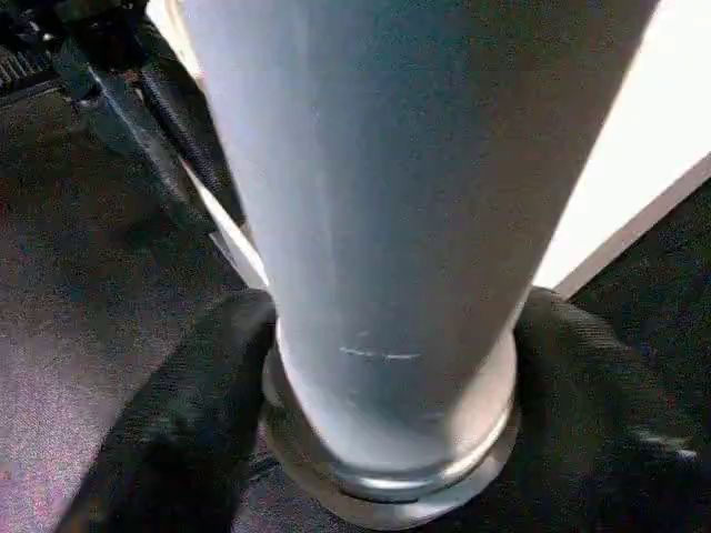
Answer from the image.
Of the spot at (626, 378) and the spot at (202, 187), the camera is farther from the spot at (202, 187).
Going straight from the spot at (100, 109) to the spot at (152, 405) covers 4.5 inches.
Depth-wise, of the spot at (152, 405) and the spot at (100, 109), the nearer is the spot at (152, 405).
The distance between the lens and the spot at (377, 500) is 3.3 inches.
From where the picture was taken, the spot at (573, 396) is about 2.9 inches away.
The camera is separated from the spot at (188, 490) by 2.5 inches.
The distance from the spot at (202, 187) to the spot at (377, 500) is 4.7 inches.
